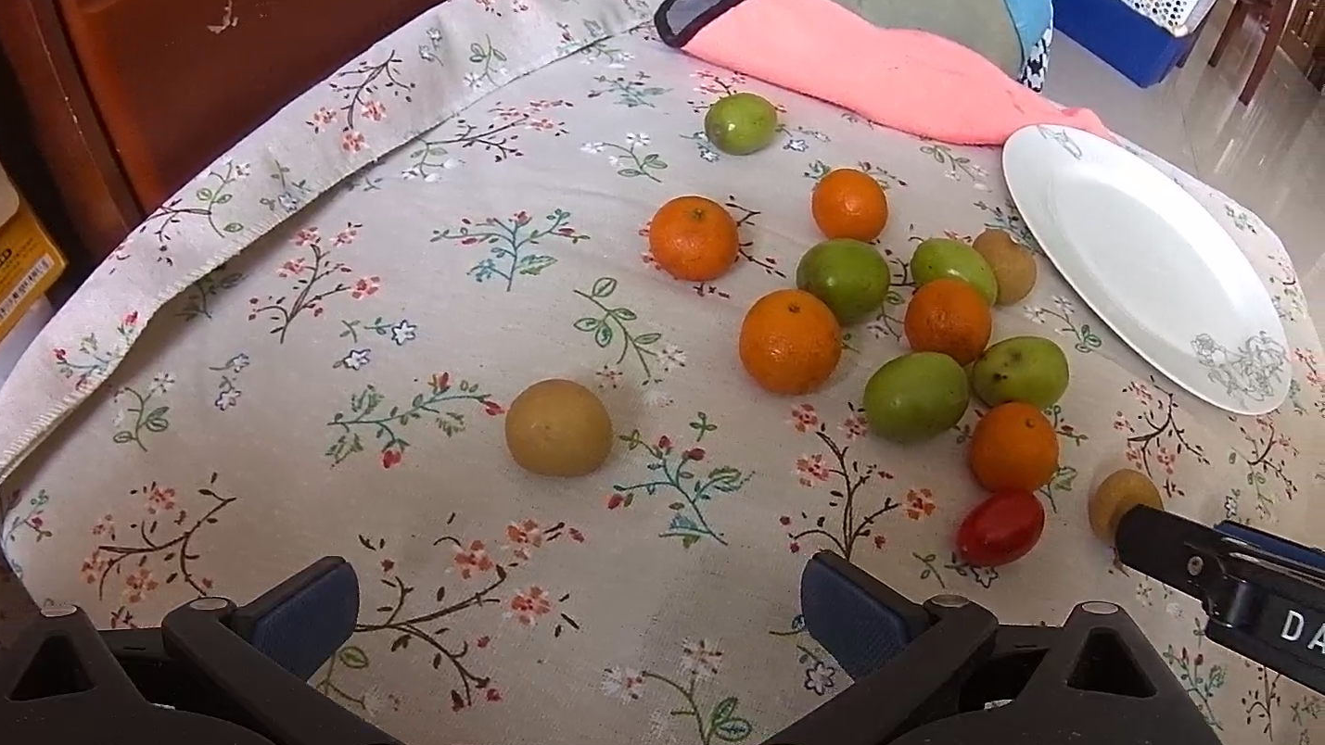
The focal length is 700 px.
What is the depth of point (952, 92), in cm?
32.4
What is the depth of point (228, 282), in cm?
25.7
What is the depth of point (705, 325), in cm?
24.0
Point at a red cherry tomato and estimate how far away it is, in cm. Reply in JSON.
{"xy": [1002, 530], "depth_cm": 17.7}
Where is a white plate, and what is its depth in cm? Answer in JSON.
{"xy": [1137, 246], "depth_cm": 28.2}
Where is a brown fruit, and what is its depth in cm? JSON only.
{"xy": [1012, 262], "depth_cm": 23.4}
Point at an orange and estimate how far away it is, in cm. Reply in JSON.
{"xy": [792, 334], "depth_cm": 20.6}
